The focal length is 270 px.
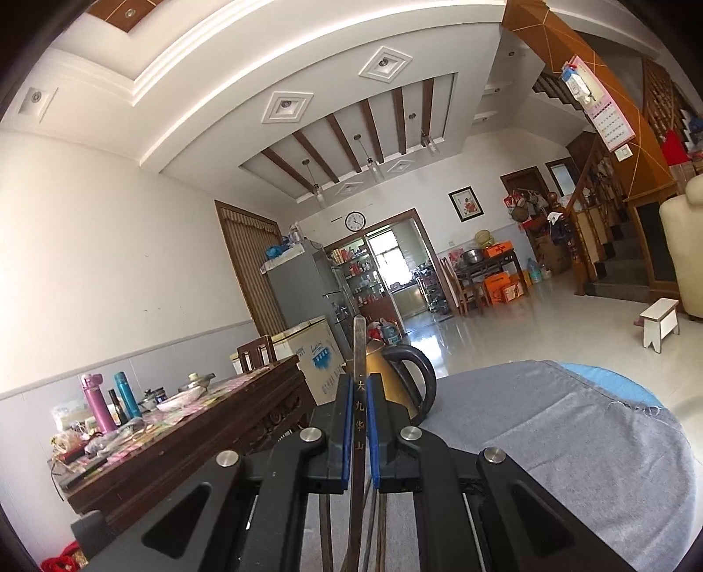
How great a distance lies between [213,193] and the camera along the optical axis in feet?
8.425

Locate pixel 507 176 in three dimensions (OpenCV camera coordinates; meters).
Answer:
(2.785, -2.462, 3.977)

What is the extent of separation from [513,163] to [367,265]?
349.8 centimetres

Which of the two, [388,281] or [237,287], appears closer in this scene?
[237,287]

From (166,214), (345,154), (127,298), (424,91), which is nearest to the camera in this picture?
(127,298)

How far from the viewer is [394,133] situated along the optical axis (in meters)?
3.065

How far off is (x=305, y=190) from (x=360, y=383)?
4.196 m

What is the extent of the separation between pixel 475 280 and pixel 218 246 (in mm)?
3684

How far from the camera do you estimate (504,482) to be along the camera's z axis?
54 millimetres

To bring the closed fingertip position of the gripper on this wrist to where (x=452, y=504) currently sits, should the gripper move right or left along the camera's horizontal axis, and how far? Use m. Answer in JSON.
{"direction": "right", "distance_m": 0.022}

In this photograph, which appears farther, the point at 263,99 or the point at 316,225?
the point at 316,225

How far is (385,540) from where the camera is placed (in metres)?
0.259

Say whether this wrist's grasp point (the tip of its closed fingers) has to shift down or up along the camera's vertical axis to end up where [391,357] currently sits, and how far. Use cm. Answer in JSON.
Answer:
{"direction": "down", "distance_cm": 6.2}

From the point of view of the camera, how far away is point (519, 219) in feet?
13.093

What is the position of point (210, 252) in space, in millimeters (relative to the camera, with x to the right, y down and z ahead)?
(-1387, -549, 2259)

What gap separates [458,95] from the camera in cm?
232.0

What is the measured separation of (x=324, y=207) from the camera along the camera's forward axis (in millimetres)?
4520

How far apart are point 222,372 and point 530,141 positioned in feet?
20.154

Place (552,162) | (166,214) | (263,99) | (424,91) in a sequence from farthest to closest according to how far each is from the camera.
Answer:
1. (552,162)
2. (424,91)
3. (166,214)
4. (263,99)

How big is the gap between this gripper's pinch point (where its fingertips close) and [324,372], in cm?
218.4

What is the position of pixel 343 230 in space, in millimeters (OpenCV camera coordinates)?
(-231, -1418, 4691)

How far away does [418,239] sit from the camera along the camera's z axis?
4.649 metres

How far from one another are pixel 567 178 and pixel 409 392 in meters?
5.961

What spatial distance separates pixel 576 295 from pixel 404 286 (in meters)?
3.054

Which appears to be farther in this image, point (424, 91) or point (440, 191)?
point (440, 191)

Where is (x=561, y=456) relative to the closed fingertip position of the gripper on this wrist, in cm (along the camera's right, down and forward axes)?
(28.3, 16.6, 12.1)

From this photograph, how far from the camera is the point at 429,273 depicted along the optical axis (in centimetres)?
473.8
